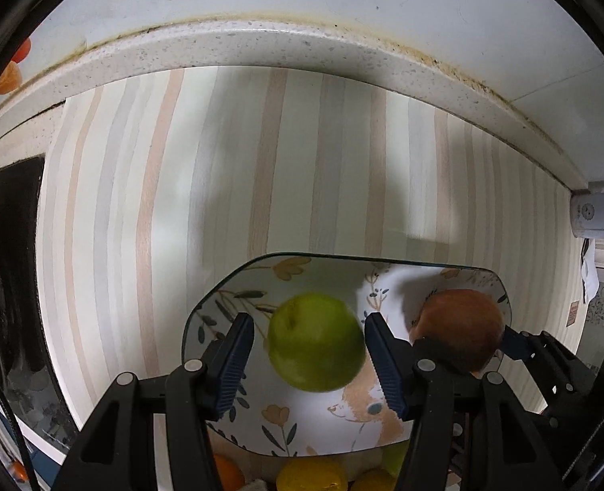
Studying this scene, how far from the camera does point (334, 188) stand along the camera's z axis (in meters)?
0.16

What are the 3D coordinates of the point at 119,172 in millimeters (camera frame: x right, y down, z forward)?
(-135, -55, 139)

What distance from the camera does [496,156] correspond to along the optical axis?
18.6cm

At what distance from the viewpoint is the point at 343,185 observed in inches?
6.43

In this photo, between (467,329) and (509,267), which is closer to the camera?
(467,329)

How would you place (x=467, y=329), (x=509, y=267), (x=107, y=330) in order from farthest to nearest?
(x=509, y=267), (x=107, y=330), (x=467, y=329)

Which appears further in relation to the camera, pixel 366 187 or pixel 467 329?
pixel 366 187

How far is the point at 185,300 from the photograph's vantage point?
151 millimetres

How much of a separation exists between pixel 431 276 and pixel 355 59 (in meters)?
0.16

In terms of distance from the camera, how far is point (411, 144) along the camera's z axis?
17.0 centimetres

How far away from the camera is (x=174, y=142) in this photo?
145 millimetres

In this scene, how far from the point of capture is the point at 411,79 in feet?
0.48

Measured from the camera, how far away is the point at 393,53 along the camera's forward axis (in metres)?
0.12

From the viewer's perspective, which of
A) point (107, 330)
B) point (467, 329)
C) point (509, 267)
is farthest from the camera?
point (509, 267)

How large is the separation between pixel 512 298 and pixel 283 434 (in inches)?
10.74

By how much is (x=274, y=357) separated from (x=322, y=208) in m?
0.10

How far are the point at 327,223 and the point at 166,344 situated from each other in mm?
146

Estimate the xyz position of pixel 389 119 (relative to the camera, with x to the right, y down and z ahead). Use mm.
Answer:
(68, -99, 166)

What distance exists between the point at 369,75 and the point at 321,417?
0.887 ft

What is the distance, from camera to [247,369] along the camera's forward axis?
0.15 metres

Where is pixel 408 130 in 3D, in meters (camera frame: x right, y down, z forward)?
(0.085, -0.093, 0.169)

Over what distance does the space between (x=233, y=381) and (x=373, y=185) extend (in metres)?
0.15

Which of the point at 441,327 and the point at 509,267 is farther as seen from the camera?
the point at 509,267
